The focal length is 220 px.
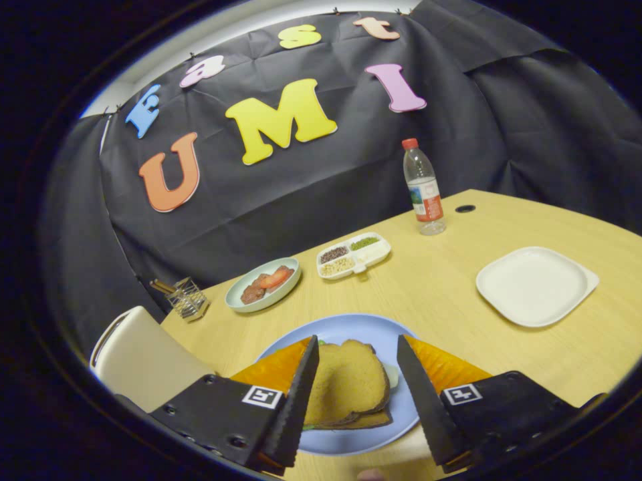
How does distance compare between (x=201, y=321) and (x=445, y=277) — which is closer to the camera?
(x=445, y=277)

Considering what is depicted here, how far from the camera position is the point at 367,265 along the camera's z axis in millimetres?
410

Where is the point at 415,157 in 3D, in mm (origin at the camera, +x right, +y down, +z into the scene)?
(181, -194, 373)

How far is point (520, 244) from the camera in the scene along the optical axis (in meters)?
0.253

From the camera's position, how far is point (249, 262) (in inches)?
31.19

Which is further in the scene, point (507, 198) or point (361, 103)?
point (361, 103)

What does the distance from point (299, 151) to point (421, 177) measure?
0.472 meters

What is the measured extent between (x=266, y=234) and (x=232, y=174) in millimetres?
288

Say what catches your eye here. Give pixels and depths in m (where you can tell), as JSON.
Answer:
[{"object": "small wire rack", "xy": [186, 298]}, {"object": "wooden table", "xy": [437, 287], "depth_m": 0.268}, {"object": "empty white square plate", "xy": [536, 286], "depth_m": 0.150}, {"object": "white divided tray", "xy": [384, 252], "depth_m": 0.426}, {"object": "small pale green dish", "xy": [234, 294], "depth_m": 0.497}, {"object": "round blue plate", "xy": [357, 329], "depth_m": 0.241}]

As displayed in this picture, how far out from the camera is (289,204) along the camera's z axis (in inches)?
29.35

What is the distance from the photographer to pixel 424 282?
0.295 m

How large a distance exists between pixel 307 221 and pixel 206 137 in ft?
1.895

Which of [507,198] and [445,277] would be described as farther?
[507,198]

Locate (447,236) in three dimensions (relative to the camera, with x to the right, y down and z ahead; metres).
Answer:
(0.271, -0.011, 0.410)

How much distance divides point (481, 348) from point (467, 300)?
0.086 m

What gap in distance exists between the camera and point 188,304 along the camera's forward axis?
1.515ft

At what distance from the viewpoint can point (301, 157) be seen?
70.4cm

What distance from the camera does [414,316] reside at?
0.233 metres
